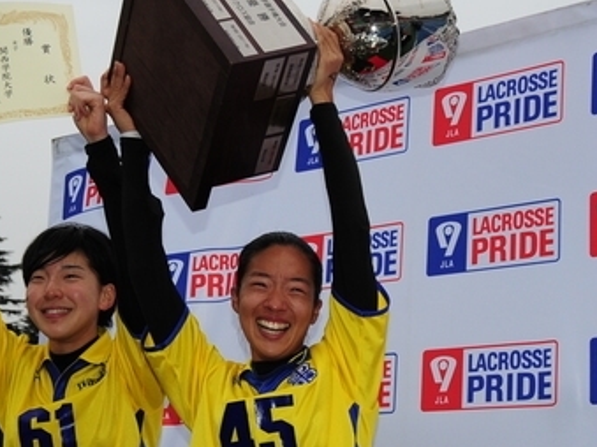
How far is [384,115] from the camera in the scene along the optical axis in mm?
4173

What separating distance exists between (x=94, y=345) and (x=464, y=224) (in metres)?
1.22

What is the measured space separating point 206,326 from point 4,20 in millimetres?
1590

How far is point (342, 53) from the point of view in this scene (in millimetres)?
3023

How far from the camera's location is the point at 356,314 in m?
2.85

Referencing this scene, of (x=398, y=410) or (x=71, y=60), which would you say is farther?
(x=398, y=410)

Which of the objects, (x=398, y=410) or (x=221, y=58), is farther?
(x=398, y=410)

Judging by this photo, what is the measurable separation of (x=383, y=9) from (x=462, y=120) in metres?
0.99

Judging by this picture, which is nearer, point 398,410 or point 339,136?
point 339,136

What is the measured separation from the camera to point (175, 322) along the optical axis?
9.90 ft

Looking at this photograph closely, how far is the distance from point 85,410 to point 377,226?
4.21 ft

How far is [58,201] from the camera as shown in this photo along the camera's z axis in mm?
5212

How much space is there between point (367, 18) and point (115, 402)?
45.5 inches

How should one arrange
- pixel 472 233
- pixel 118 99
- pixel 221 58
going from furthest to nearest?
pixel 472 233
pixel 118 99
pixel 221 58

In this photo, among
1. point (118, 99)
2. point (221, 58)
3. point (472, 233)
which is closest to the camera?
point (221, 58)

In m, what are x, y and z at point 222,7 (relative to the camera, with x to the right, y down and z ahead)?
(-0.17, -0.47, 2.76)

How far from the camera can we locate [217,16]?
2727 mm

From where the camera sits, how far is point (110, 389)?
3.22 m

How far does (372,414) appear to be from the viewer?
2.91 meters

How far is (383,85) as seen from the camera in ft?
10.3

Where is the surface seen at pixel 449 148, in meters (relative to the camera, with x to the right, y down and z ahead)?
(0.47, -0.23, 3.94)

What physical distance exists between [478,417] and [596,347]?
1.37 ft

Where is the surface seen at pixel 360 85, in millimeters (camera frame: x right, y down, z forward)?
(150, -339, 3123)
